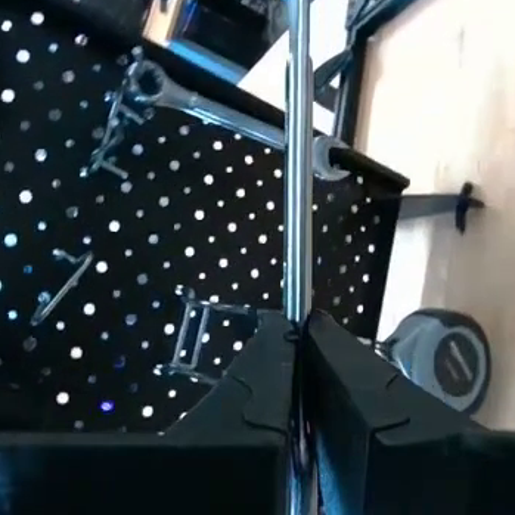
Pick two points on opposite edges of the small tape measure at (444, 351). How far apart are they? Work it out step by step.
Physical span ≈ 6.0 cm
Opposite edges: (400, 323), (488, 379)
Span in pixels = √((488 - 400)² + (379 - 323)²) = 104 px
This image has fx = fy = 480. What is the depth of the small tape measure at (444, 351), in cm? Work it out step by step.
Depth = focal length × physical span / span in pixels = 480 × 6.0 / 104 = 27.7 cm
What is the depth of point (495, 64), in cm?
38.1
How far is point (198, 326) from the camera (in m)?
0.31
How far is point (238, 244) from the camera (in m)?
0.33
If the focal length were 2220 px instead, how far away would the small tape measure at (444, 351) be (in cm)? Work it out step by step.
Depth = focal length × physical span / span in pixels = 2220 × 6.0 / 104 = 128.1 cm
